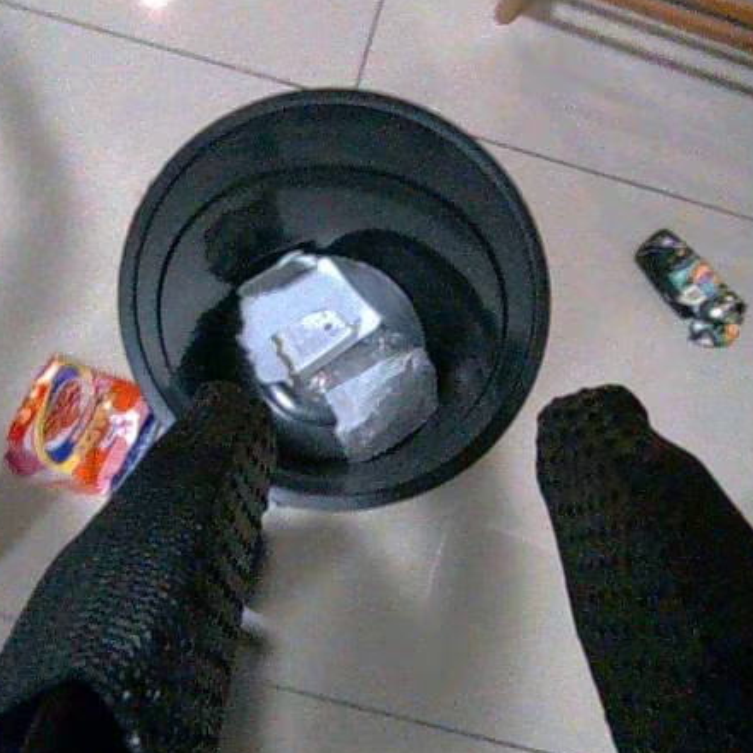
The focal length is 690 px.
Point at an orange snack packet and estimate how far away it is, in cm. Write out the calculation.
Position in the image: (72, 424)
Edges: (61, 483), (100, 372)
Size in pixels = √((100 − 61)² + (483 − 372)²) = 118 px
True size ≈ 10.1 cm
Distance = focal length × true size / size in pixels = 690 × 10.1 / 118 = 59.1 cm
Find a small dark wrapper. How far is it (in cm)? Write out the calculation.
Position in the image: (692, 287)
Edges: (645, 240), (735, 339)
Size in pixels = √((735 − 645)² + (339 − 240)²) = 134 px
True size ≈ 12.7 cm
Distance = focal length × true size / size in pixels = 690 × 12.7 / 134 = 65.4 cm
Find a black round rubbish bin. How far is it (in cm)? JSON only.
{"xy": [326, 180], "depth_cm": 49.4}
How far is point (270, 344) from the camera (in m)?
0.604
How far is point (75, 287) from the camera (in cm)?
62.3
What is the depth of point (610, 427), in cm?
8.6
